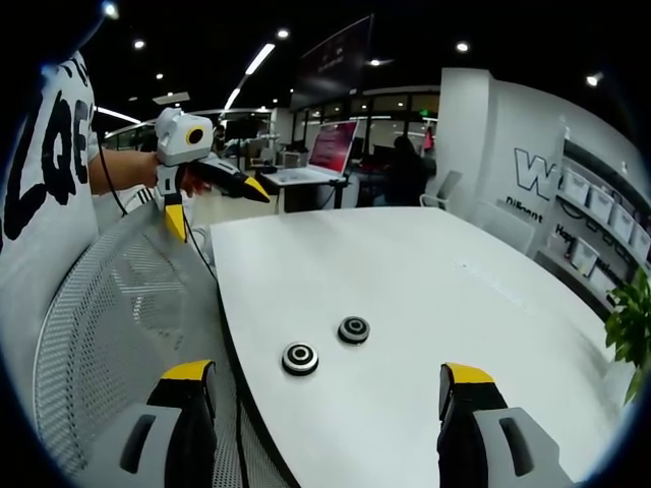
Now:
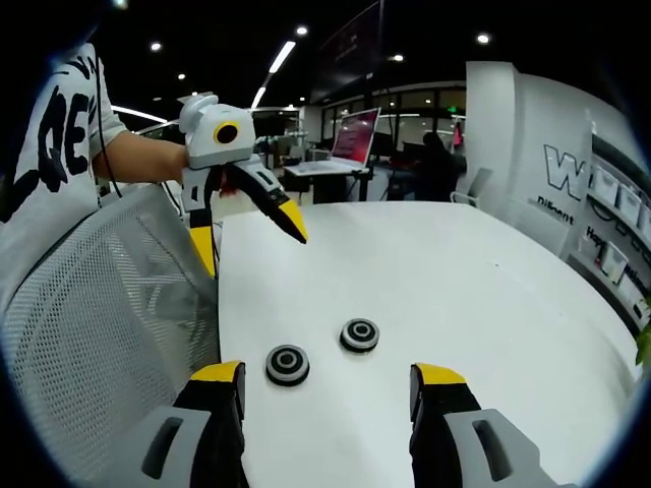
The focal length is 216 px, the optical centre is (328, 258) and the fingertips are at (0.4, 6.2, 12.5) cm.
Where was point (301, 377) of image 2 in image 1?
[312, 368]
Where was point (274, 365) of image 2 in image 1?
[290, 358]
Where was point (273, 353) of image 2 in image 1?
[288, 348]
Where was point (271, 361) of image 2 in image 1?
[287, 354]
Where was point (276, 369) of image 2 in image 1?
[291, 361]
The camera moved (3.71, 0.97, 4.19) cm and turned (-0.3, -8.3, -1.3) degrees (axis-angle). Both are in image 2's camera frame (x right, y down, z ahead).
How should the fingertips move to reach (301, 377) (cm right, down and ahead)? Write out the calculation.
Same point in image 1: (312, 368)
Lens distortion: large, but it has little effect on this depth
Corrected for the turn = (312, 368) rotated by (0.3, 8.3, 1.3) degrees = (341, 366)
Shift in x = 341 - 301 = 40 px
Pixels from centre = 341 - 328 = 13 px
Depth = (focal length × move right - pixels from centre × move ahead) / shift = (216 × 3.71 - 13 × 4.19) / 40 = (801.36 - 54.47) / 40 = 746.89 / 40 = 18.7 cm
Right of the camera ≈ -2.6 cm
Down from the camera ≈ 11.7 cm
From the fingertips = (right, down, depth) - fingertips = (-2.6, 11.7, 18.7) - (0.4, 6.2, 12.5) = (-3.0, 5.5, 6.2) cm
Would closing now pinch that exact spot? no
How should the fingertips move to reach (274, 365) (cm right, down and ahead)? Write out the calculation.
Same point in image 1: (290, 358)
Lens distortion: large, but it has little effect on this depth
Corrected for the turn = (290, 358) rotated by (0.3, 8.3, 1.3) degrees = (320, 355)
Shift in x = 320 - 274 = 46 px
Pixels from centre = 320 - 328 = -8 px
Depth = (focal length × move right - pixels from centre × move ahead) / shift = (216 × 3.71 - (-8) × 4.19) / 46 = (801.36 - (-33.52)) / 46 = 834.88 / 46 = 18.1 cm
Right of the camera ≈ -5.1 cm
Down from the camera ≈ 10.0 cm
From the fingertips = (right, down, depth) - fingertips = (-5.1, 10.0, 18.1) - (0.4, 6.2, 12.5) = (-5.5, 3.8, 5.6) cm
Would closing now pinch that exact spot? no
